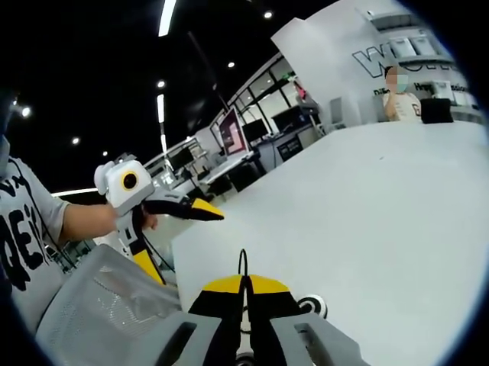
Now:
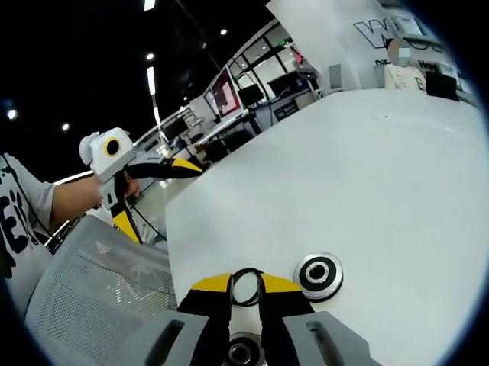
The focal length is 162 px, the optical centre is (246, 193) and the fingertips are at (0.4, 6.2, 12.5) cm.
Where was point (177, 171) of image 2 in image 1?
[197, 212]
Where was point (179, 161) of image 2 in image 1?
[198, 202]
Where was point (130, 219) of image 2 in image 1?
[151, 258]
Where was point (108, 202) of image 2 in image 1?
[127, 237]
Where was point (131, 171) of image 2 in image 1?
[148, 206]
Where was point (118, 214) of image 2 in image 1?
[138, 252]
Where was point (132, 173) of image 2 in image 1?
[150, 208]
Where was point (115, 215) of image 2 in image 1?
[135, 253]
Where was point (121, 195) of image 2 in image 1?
[140, 231]
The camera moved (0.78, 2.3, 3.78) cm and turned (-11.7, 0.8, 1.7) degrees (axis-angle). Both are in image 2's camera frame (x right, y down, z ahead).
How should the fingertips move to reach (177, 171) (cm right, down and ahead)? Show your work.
Same point in image 1: (197, 212)
Lens distortion: too large to triangulate
Depth: about 21.8 cm
Right of the camera: about -9.9 cm
Down from the camera: about -3.3 cm
From the fingertips = (right, down, depth) - fingertips = (-9.9, -3.3, 21.8) - (0.4, 6.2, 12.5) = (-10.3, -9.5, 9.3) cm
If I closed now, would that point be between the fingertips? no
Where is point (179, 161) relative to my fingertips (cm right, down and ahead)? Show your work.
Same point in image 1: (198, 202)
Lens distortion: too large to triangulate
Depth: about 22.3 cm
Right of the camera: about -9.9 cm
Down from the camera: about -4.9 cm
From the fingertips = (right, down, depth) - fingertips = (-9.9, -4.9, 22.3) - (0.4, 6.2, 12.5) = (-10.3, -11.1, 9.8) cm
If I closed now, would that point be between the fingertips? no
